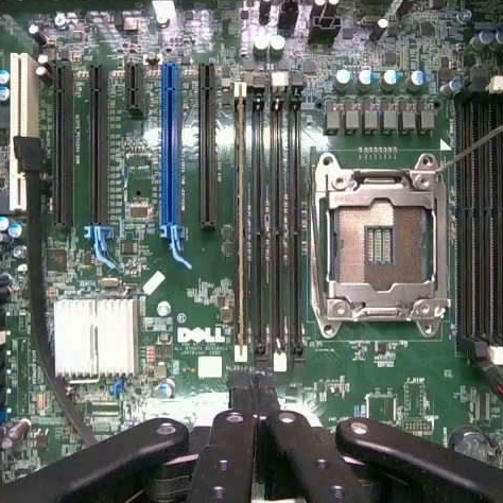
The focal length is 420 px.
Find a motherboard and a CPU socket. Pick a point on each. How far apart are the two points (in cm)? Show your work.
Motherboard: pixel (252, 206), depth ≈ 23.4 cm
CPU socket: pixel (379, 219), depth ≈ 23.1 cm
Gap in the image plane ≈ 7.1 cm
Depth gap = 23.4 − 23.1 = 0.3 cm
Straight-line distance = √(gap in the image plane² + depth gap²) = √(7.1² + 0.3²) = 7.1 cm
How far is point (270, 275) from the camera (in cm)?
23.2
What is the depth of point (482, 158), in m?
0.23
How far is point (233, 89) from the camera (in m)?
0.22
